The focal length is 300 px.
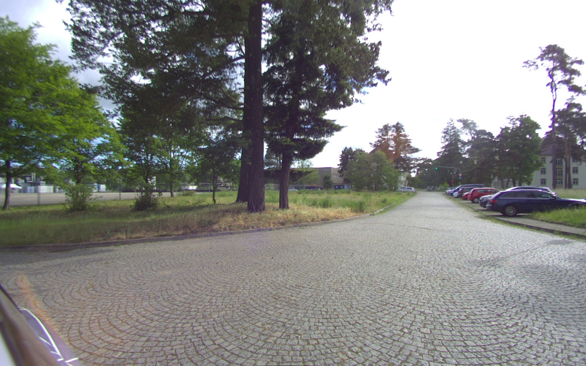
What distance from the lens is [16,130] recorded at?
1689 centimetres

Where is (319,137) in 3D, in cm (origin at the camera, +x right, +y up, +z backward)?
(154, 215, -1515)

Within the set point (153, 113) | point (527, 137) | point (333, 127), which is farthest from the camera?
point (527, 137)

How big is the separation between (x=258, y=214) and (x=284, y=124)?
5.32 meters

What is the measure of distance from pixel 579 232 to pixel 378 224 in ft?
20.9

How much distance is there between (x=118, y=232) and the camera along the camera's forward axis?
10203 mm

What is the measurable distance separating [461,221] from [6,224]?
18.4 m

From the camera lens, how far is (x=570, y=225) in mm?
11793

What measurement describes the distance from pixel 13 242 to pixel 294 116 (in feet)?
36.1

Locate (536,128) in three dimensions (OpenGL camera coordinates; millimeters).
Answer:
(57868, 12173, -71044)

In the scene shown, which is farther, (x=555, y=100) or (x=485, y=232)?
(x=555, y=100)

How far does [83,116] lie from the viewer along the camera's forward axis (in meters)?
22.3

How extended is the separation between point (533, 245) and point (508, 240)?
0.79 meters

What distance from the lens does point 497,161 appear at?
211 ft

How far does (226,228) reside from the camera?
430 inches

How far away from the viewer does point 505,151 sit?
210 ft

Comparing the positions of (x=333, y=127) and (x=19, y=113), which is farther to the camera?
(x=19, y=113)

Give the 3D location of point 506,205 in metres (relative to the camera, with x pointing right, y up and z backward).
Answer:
(11.83, -1.25, -16.54)

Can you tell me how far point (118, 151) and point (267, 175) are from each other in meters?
16.4

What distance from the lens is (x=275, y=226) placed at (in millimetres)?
12035

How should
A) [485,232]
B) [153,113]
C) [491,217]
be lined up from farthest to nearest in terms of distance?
[491,217] → [153,113] → [485,232]

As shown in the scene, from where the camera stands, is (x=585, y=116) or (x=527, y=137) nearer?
(x=585, y=116)

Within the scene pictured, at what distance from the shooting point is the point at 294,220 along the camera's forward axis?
12775mm
